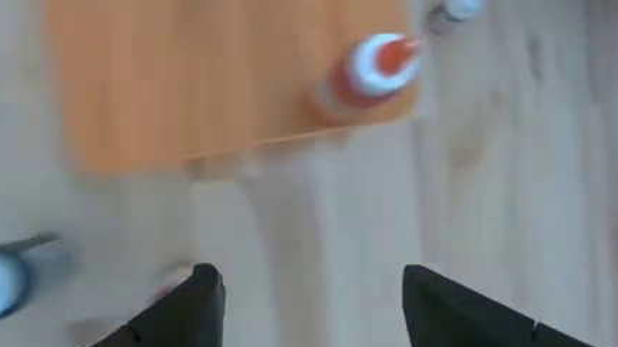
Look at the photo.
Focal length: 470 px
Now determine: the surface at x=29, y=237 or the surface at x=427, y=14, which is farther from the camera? the surface at x=427, y=14
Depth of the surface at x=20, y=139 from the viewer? 27.3 centimetres
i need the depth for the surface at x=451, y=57 34.5 centimetres
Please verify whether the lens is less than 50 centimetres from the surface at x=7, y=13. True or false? true
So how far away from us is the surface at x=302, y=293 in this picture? 31.2 centimetres
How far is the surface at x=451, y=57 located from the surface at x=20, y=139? 29.4 centimetres
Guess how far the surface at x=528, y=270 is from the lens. 35.4 centimetres
